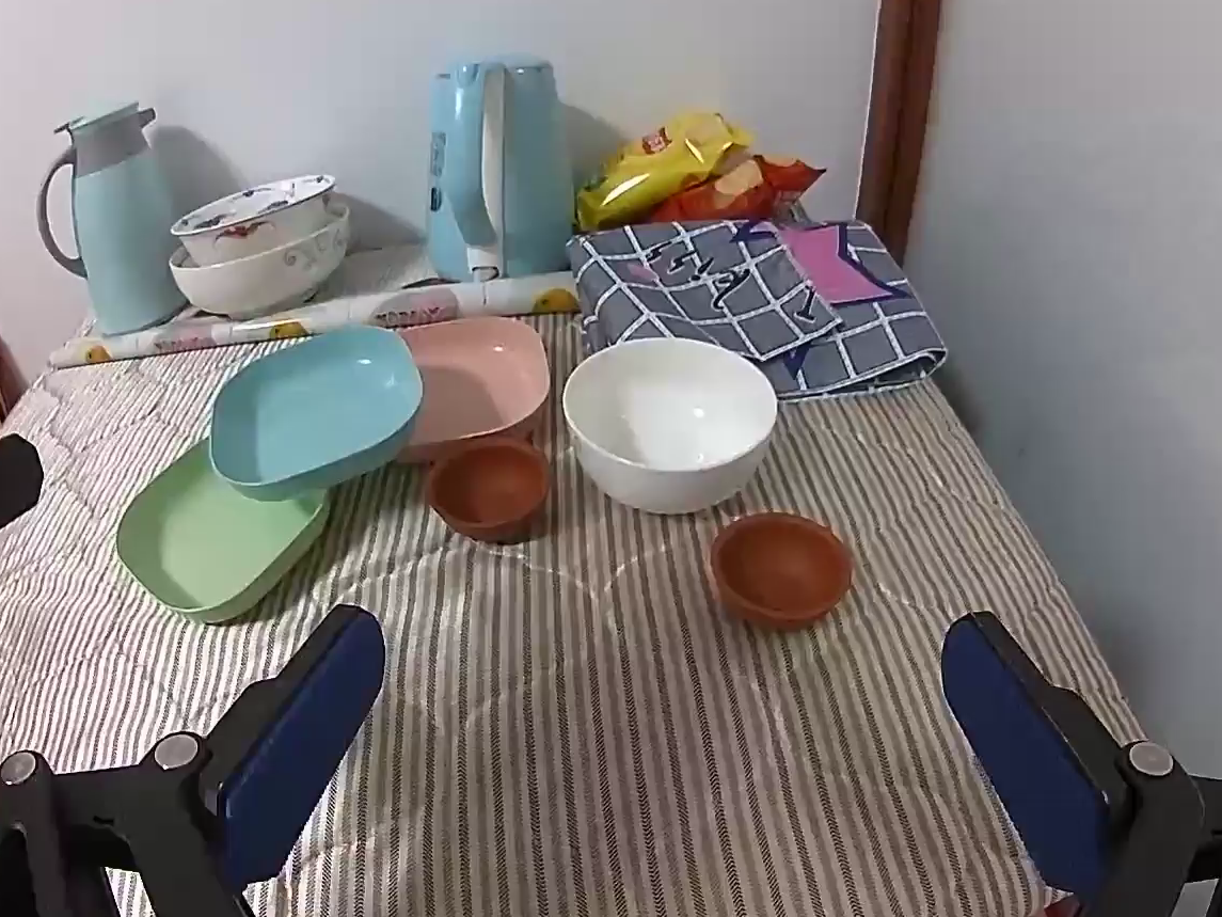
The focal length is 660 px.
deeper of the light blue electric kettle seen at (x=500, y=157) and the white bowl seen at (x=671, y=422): light blue electric kettle
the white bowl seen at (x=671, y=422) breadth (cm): 11.7
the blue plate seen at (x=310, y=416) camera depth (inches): 15.3
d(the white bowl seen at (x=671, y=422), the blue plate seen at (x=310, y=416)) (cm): 24.0
